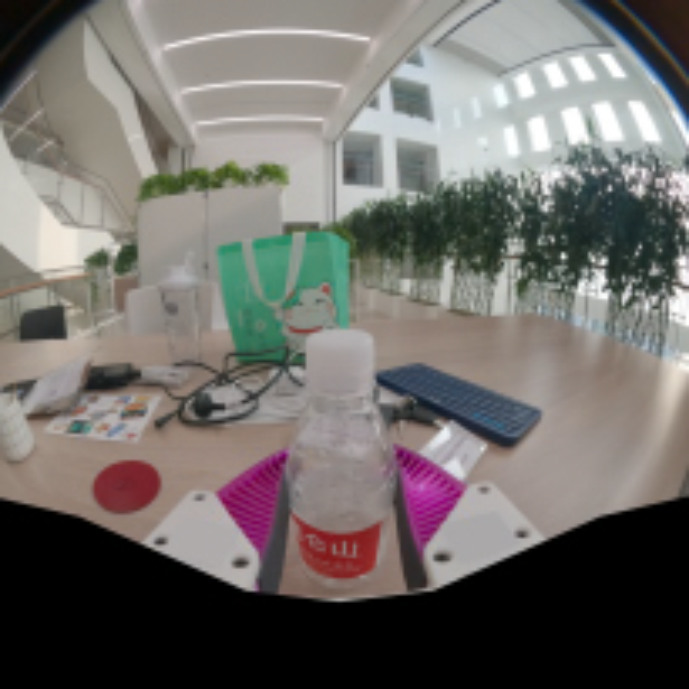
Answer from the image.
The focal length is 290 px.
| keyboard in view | yes |
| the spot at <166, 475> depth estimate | 9.6 inches |
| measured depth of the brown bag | not in frame |
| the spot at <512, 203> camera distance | 81.2 inches |
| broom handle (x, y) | not in view |
